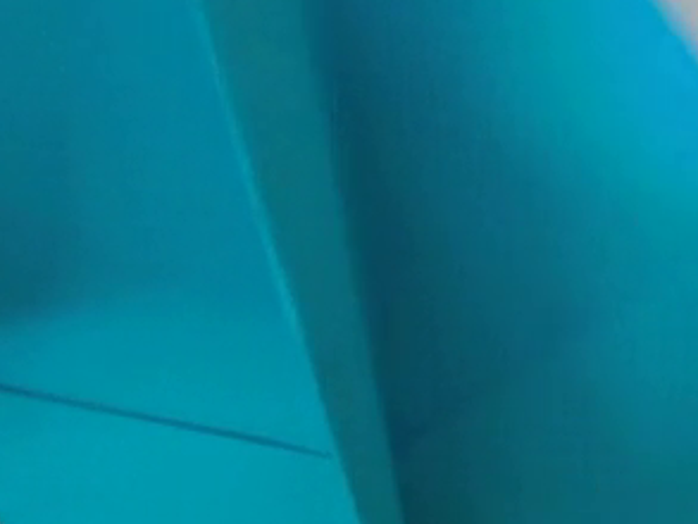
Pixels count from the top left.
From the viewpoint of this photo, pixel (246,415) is 116 mm away.
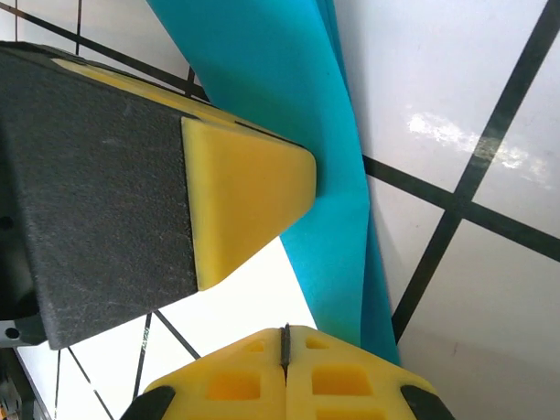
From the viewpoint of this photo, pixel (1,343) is 80 mm away.
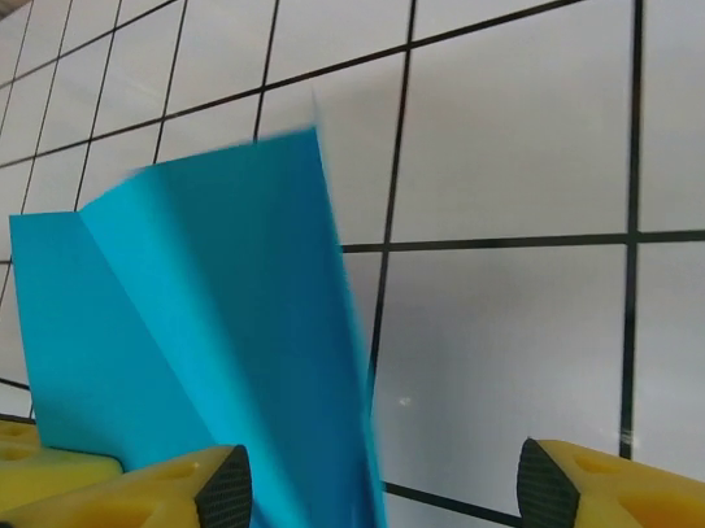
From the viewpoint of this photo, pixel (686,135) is 168 mm away.
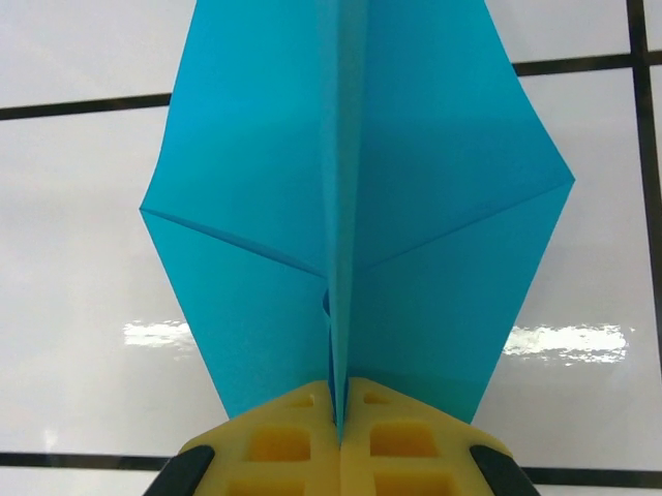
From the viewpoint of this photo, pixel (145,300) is 112 mm away.
